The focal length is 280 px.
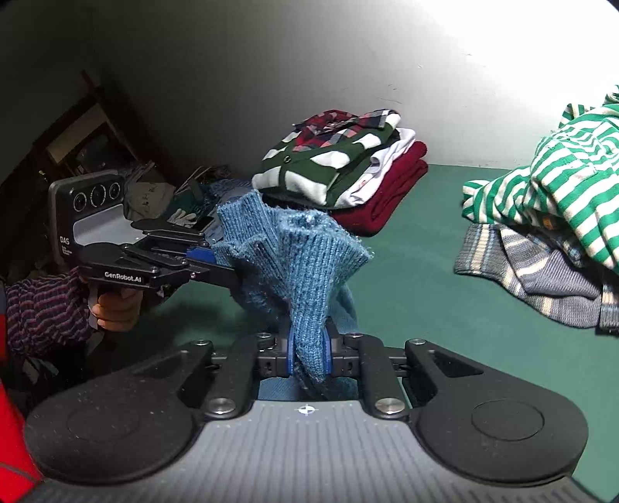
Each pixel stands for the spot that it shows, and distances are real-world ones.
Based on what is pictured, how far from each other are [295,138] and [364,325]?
0.328m

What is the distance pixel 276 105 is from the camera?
0.659 metres

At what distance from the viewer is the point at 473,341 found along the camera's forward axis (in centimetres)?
22.0

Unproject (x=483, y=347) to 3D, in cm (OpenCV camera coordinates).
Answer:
(15.6, 8.5, 20.9)

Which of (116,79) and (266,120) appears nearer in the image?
(266,120)

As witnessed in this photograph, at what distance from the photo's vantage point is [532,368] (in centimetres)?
16.7

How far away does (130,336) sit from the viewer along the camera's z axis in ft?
1.707

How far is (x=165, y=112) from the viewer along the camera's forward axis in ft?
4.063

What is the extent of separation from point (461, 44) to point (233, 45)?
0.552 m

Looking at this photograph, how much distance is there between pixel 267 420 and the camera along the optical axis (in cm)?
5.0

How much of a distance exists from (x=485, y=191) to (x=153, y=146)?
2.168 m

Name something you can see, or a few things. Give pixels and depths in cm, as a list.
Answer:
- grey striped knit (542, 271): 20.6 cm

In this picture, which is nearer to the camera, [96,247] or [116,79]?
[96,247]

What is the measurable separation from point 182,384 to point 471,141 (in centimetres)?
47.9

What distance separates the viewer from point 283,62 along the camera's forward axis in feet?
1.734

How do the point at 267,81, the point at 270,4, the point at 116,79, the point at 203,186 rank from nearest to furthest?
the point at 270,4 < the point at 267,81 < the point at 203,186 < the point at 116,79

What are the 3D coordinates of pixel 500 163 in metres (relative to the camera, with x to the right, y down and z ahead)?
(0.304, -0.137, 0.364)

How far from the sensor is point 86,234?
8.64 inches
